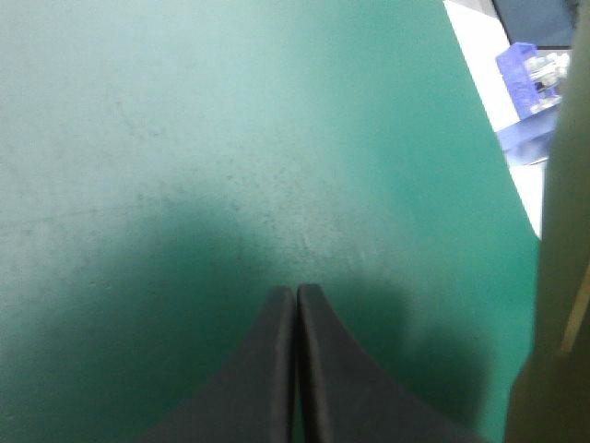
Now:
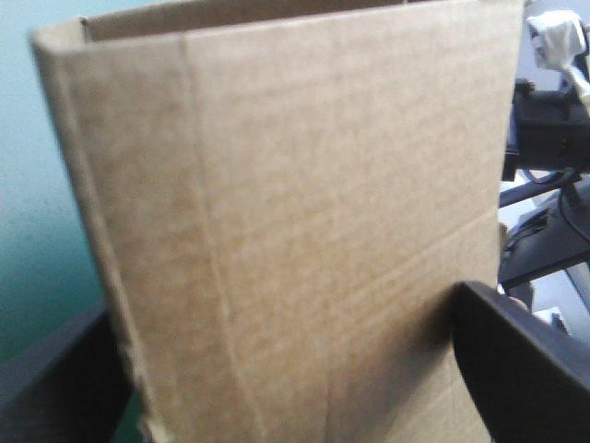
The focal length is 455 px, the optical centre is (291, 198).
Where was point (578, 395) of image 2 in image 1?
on the gripper
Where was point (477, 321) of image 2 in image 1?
on the gripper
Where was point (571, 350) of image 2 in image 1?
on the gripper
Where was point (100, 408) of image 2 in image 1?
on the gripper
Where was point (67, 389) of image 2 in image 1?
on the gripper
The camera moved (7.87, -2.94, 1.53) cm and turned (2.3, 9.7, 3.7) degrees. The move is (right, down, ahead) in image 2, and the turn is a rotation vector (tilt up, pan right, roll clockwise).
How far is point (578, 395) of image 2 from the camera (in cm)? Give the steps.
In image 1: it moves with the camera, so can't triangulate
Estimated depth ≈ 7.2 cm
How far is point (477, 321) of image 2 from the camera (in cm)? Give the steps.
In image 1: it moves with the camera, so can't triangulate
Estimated depth ≈ 10.6 cm
